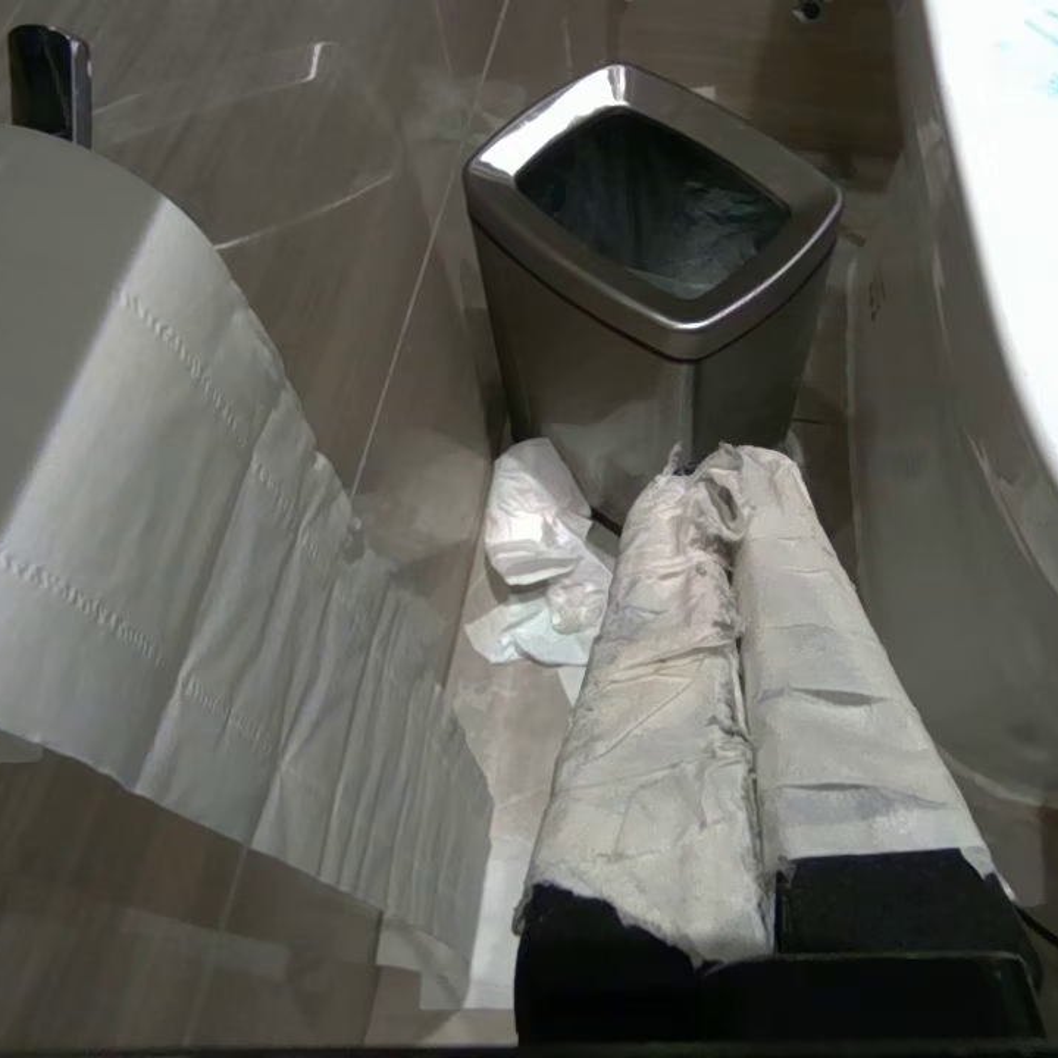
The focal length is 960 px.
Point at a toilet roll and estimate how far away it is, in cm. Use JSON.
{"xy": [19, 526], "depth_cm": 15.4}
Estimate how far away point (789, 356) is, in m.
0.69
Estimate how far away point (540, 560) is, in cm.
80.8
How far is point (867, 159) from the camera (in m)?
1.15
